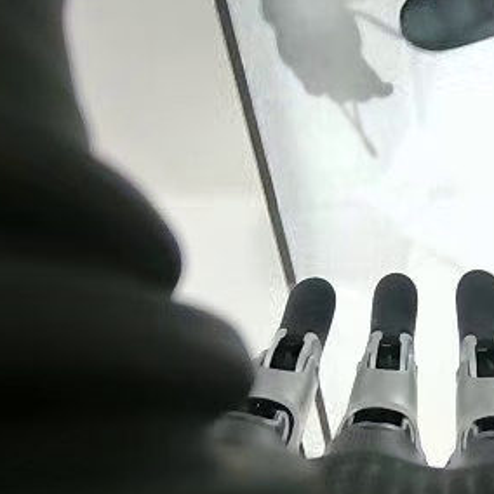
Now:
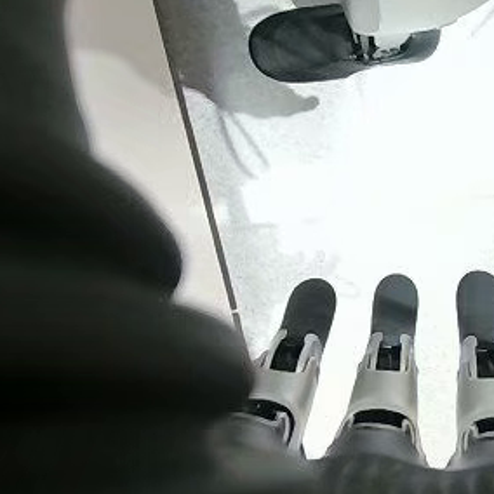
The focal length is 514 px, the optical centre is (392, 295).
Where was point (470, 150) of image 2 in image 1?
out of view
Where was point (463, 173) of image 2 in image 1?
out of view
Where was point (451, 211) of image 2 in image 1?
out of view
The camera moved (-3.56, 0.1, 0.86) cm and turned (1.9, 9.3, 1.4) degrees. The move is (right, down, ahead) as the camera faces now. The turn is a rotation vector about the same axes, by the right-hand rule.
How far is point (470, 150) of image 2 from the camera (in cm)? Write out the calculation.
Match in image 1: out of view, so can't triangulate
Depth by eye ~ 52.4 cm
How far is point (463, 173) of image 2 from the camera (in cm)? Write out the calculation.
Match in image 1: out of view, so can't triangulate
Depth by eye ~ 53.2 cm
